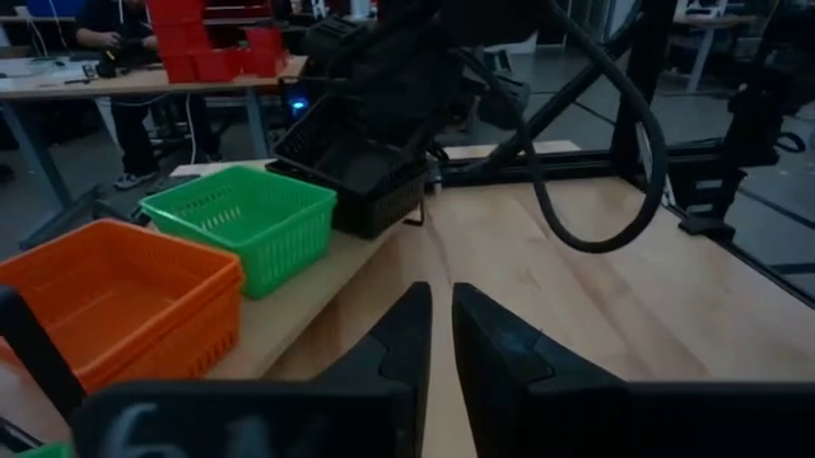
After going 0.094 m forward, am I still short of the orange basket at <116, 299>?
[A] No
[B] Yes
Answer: [B]
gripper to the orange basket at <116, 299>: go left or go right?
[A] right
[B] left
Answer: [B]
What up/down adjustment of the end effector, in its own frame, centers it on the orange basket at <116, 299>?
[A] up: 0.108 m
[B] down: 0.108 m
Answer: [B]
